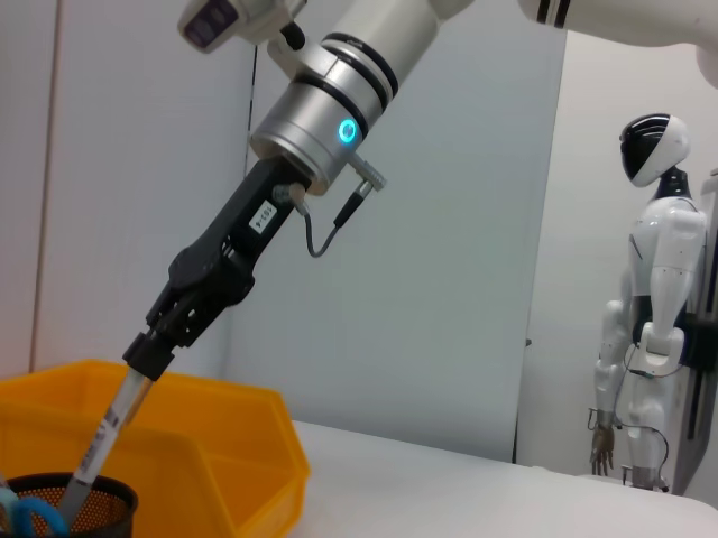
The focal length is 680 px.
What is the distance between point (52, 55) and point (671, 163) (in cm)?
193.5

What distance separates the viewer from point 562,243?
2669mm

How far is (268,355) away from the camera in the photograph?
93.6 centimetres

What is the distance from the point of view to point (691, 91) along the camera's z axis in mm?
2544

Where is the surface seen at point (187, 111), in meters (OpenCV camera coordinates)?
(-0.181, -0.177, 0.758)

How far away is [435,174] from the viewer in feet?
2.836

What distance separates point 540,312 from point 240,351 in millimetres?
1974

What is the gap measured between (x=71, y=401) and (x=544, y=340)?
234.7cm

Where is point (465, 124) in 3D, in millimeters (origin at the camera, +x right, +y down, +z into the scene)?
(141, -183, 853)

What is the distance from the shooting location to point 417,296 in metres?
0.879

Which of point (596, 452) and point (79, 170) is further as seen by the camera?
point (596, 452)

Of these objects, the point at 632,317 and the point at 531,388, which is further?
the point at 531,388

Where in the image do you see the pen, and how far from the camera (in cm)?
(102,443), 38.3 cm

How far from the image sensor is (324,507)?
2.117ft

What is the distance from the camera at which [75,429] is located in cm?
45.6

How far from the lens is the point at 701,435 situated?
6.364 feet

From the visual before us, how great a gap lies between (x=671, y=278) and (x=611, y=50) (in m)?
1.168

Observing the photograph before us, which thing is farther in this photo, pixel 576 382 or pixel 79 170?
pixel 576 382
